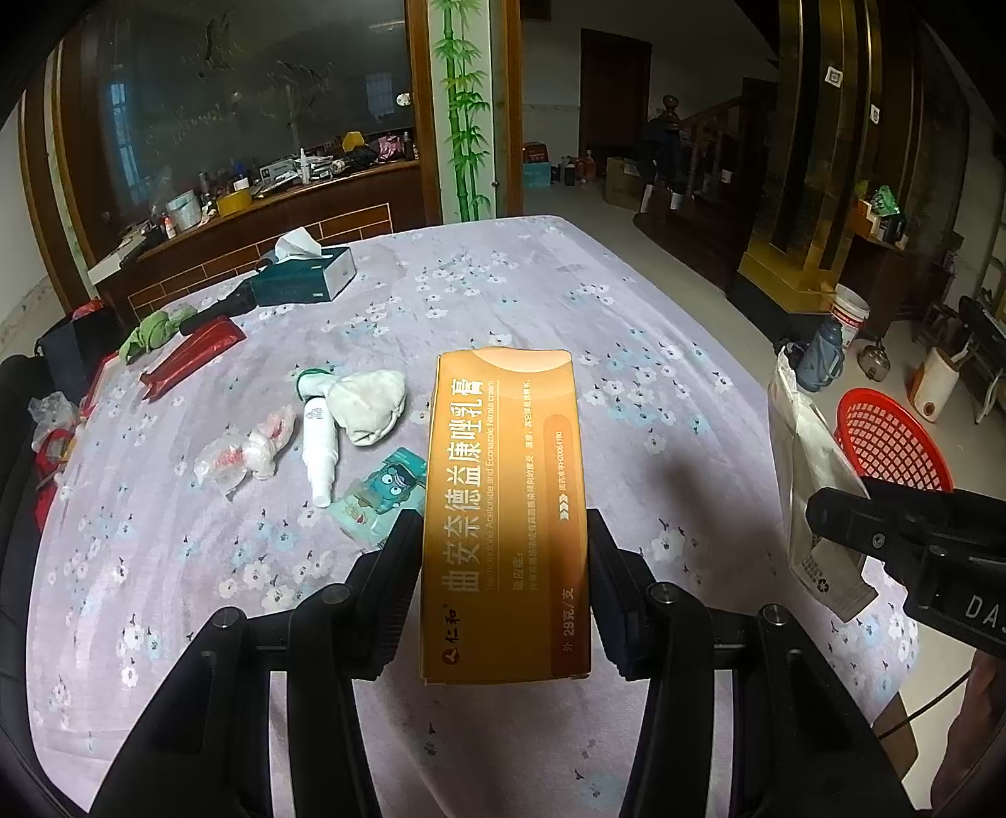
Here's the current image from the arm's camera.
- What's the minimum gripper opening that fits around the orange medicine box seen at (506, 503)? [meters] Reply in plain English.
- The width of the orange medicine box seen at (506, 503) is 0.046 meters.
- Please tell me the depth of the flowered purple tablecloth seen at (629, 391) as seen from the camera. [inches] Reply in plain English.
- The flowered purple tablecloth seen at (629, 391) appears at a camera distance of 13.4 inches.
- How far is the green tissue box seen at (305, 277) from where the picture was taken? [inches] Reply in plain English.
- From the lens, the green tissue box seen at (305, 277) is about 18.0 inches away.
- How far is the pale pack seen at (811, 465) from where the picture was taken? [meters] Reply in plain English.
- The estimated depth of the pale pack seen at (811, 465) from the camera is 0.119 meters.
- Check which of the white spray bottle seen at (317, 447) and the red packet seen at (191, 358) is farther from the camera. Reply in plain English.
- Of the white spray bottle seen at (317, 447) and the red packet seen at (191, 358), the more distant from the viewpoint is the red packet.
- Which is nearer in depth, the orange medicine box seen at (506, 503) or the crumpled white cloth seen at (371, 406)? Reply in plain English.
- In the comparison between the orange medicine box seen at (506, 503) and the crumpled white cloth seen at (371, 406), the closer to the camera is the orange medicine box.
